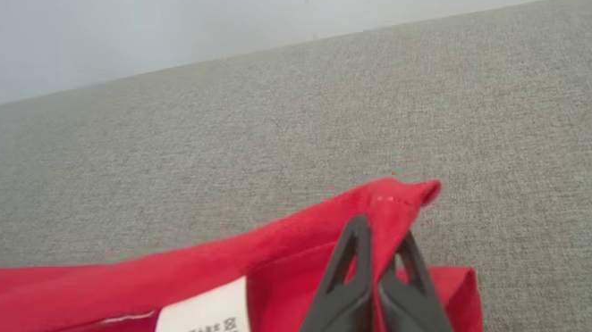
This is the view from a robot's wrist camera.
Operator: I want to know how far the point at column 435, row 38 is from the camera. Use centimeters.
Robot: 29.2
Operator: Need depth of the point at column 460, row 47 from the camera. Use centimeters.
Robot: 27.1
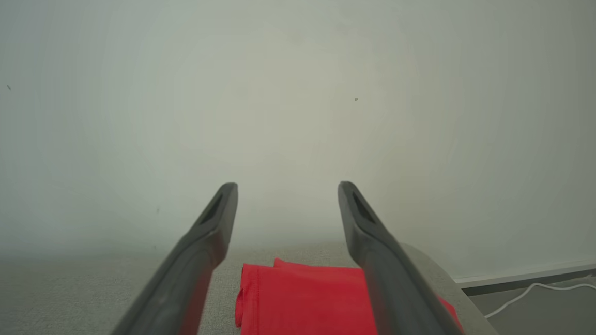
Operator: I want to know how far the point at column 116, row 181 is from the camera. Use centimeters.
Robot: 43.7
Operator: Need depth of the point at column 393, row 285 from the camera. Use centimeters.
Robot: 6.5
